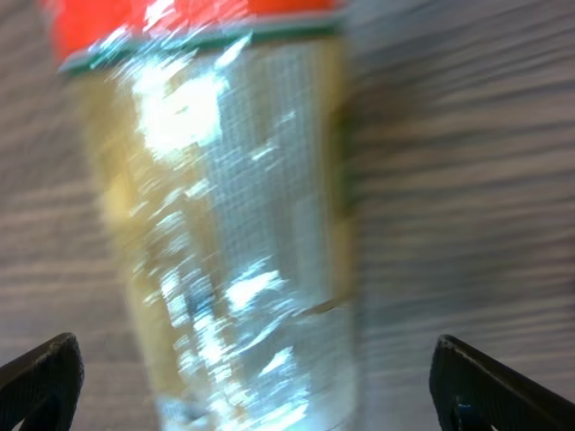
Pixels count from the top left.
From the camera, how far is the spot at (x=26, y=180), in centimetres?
Estimated at 15.0 cm.

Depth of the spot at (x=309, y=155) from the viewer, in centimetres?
Approximately 13.6 cm.

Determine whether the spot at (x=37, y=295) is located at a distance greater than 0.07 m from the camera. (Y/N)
Y

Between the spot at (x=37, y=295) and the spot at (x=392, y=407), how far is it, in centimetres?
Just about 16.8 cm.

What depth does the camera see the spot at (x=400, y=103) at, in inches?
It's 5.1 in away.

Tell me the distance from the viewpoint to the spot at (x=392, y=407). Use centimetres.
Roughly 17.5 cm.

